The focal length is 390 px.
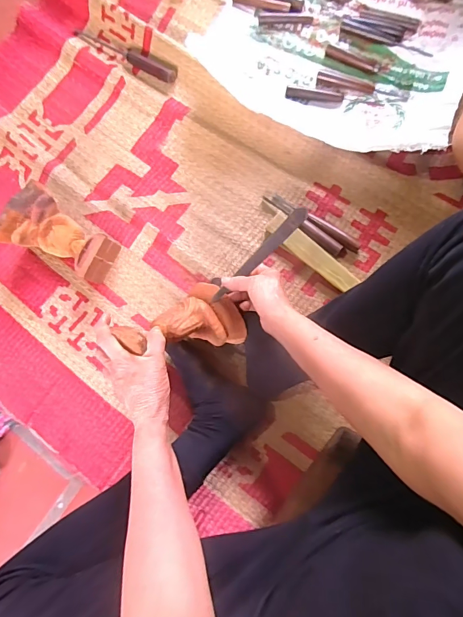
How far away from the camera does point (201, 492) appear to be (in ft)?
2.126

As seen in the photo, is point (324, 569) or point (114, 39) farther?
point (114, 39)

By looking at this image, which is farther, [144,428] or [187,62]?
[187,62]

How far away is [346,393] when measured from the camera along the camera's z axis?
0.404 metres

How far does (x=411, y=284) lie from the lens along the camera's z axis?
384mm

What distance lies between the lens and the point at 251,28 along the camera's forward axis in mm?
683

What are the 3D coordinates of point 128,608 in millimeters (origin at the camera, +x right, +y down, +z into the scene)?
(-88, 259, 362)

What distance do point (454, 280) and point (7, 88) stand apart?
86.6 cm

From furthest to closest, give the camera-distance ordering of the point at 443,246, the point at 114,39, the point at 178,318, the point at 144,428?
the point at 114,39, the point at 178,318, the point at 144,428, the point at 443,246

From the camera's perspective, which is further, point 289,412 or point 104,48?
point 104,48

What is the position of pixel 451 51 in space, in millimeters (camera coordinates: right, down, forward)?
(394, -459, 637)

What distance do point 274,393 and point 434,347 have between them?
0.299 meters

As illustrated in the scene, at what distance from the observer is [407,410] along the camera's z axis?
0.357m

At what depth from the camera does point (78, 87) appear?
731 mm

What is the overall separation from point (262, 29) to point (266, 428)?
2.366ft

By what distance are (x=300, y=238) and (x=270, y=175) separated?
0.416ft

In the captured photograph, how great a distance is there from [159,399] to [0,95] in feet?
2.314

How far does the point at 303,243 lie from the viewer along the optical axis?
0.645m

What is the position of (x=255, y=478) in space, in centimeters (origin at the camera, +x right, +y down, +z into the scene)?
(4.1, 27.0, 64.3)

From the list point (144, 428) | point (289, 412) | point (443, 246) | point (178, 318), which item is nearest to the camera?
point (443, 246)

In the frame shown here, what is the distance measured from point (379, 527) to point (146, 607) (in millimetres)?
216

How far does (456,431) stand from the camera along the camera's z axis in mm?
306

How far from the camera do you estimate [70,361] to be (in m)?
0.694
